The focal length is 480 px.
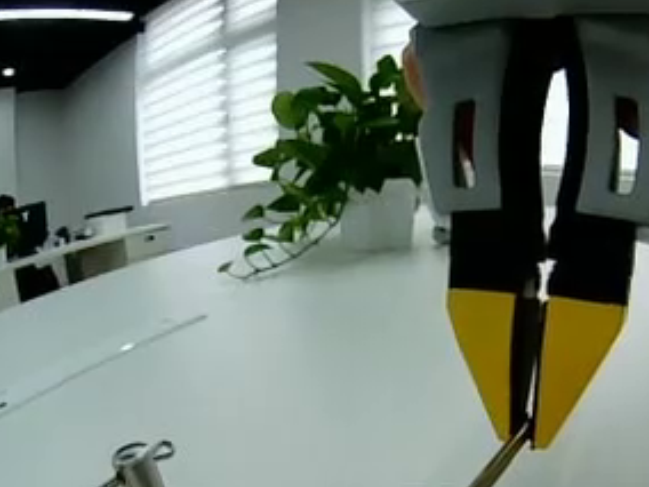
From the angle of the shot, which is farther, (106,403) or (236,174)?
(236,174)

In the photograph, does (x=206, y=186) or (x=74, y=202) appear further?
(x=74, y=202)

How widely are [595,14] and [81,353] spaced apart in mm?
508

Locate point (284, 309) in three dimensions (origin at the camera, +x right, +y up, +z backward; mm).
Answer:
(-43, -70, -519)

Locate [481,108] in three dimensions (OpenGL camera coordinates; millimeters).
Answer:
(41, 39, -126)

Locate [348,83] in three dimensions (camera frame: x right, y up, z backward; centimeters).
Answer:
(3.2, 29.3, -84.8)

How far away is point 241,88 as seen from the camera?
3364 millimetres

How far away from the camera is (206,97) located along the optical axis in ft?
11.788

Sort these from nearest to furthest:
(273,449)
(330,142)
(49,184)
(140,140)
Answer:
1. (273,449)
2. (330,142)
3. (140,140)
4. (49,184)

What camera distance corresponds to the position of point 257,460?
0.225m

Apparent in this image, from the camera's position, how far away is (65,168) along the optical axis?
5.028 meters

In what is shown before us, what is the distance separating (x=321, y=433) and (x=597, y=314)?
0.176 m

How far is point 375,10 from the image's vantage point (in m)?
2.652

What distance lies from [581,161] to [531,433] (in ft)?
0.261

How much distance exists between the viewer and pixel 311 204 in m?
0.790

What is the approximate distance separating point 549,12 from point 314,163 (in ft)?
2.231

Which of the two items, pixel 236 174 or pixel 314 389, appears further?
pixel 236 174

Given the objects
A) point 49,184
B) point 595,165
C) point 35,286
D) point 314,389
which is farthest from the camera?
point 49,184

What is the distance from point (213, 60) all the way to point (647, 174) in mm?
3821

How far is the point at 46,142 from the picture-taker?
483.9cm

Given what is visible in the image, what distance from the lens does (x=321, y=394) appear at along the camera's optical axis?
296 millimetres

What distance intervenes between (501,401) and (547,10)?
11.1 cm

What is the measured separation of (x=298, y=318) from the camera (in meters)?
0.475
